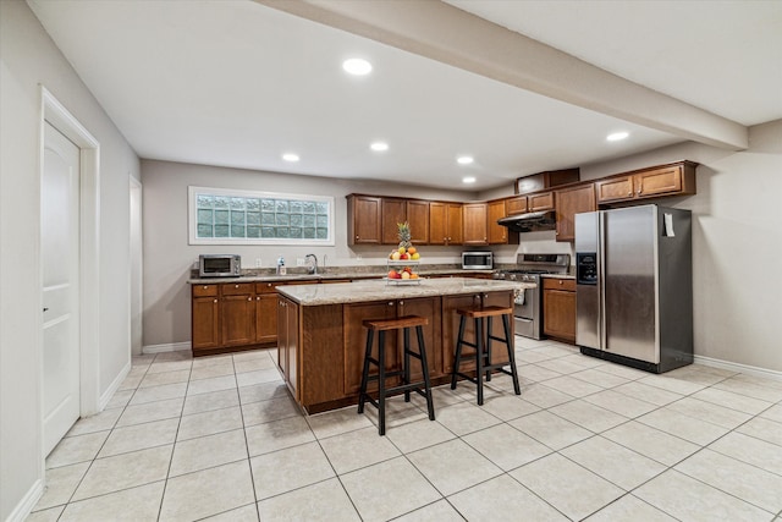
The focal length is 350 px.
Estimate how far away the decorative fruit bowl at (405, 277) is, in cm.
328.5
